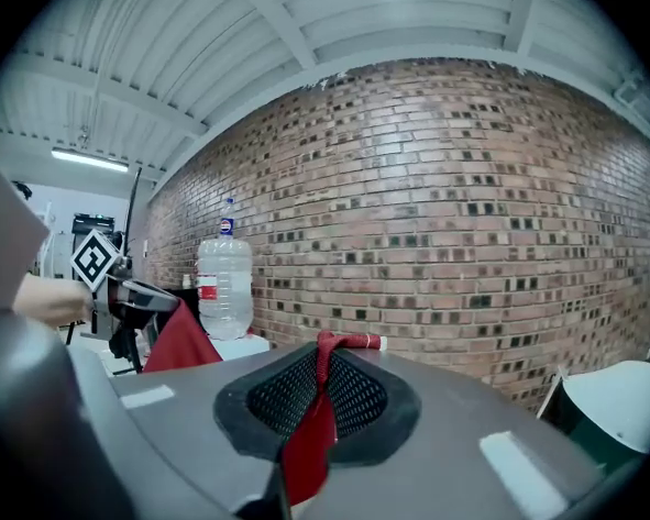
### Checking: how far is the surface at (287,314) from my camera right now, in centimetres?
83.2

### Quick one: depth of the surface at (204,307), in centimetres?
59.8

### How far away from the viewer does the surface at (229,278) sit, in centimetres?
62.2

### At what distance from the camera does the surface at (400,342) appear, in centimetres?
61.6

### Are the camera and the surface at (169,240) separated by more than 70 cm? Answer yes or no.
yes

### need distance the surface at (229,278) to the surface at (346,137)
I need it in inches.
34.0

